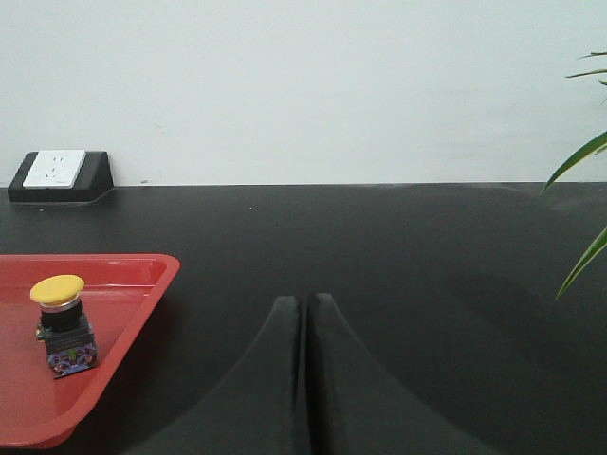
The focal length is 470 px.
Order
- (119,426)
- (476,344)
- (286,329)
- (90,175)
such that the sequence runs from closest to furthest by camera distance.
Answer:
(286,329) → (119,426) → (476,344) → (90,175)

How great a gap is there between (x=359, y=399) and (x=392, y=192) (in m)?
0.760

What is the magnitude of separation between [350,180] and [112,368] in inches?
23.52

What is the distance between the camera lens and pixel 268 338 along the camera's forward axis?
93 mm

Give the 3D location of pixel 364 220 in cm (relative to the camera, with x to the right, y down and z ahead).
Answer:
(9.3, 1.2, 70.1)

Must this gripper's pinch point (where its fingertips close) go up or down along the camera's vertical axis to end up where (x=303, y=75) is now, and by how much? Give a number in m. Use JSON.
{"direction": "up", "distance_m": 0.265}

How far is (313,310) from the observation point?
0.109 metres

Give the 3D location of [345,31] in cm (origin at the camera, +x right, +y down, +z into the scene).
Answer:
(7.1, -29.7, 77.6)

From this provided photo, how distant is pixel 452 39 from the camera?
773mm

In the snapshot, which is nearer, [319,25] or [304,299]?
[304,299]

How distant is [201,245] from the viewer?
2.067 ft

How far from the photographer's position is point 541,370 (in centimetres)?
38.7

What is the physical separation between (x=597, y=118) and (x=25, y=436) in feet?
2.955

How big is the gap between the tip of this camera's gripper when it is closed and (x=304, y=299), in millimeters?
382

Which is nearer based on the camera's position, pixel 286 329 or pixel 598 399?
pixel 286 329

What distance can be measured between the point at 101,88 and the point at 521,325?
29.72 inches

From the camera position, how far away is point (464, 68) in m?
0.792

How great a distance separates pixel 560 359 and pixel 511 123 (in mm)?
528

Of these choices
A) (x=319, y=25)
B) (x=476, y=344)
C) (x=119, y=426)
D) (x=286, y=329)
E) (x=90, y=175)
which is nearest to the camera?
(x=286, y=329)

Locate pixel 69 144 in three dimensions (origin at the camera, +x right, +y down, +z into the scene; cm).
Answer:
(-43.1, -12.6, 87.8)

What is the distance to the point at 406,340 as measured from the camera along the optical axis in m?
0.426

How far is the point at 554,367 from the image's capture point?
15.35 inches

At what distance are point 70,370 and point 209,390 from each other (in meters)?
0.120

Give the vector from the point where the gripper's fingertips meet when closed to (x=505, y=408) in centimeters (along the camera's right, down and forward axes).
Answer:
(14.9, 11.4, 22.9)

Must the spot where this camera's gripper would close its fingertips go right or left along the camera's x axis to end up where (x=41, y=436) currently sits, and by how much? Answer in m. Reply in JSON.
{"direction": "left", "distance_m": 0.161}

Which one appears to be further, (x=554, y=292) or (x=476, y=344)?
(x=554, y=292)

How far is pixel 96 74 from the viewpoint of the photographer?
2.712ft
